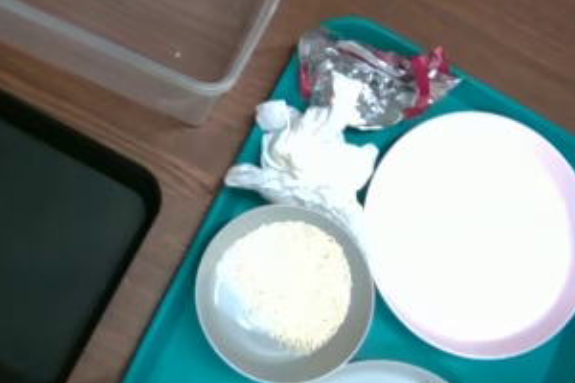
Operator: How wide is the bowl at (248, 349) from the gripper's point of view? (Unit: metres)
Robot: Around 0.123 metres
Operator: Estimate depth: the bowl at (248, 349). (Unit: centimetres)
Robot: Around 43.8 centimetres
